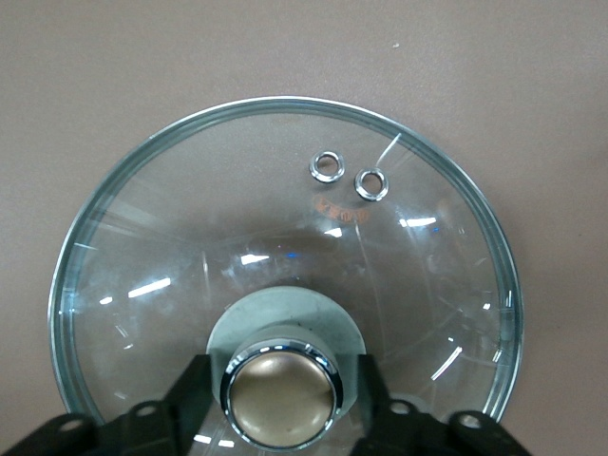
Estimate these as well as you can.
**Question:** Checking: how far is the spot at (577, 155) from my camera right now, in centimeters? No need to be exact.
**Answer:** 19 cm

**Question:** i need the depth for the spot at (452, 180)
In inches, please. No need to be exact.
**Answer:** 7 in

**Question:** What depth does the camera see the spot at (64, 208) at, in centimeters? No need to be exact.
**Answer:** 19 cm

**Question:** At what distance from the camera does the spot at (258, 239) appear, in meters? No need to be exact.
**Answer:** 0.19 m

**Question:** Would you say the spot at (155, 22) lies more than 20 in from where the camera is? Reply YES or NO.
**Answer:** NO

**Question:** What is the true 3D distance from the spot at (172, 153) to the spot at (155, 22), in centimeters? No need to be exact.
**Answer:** 6 cm

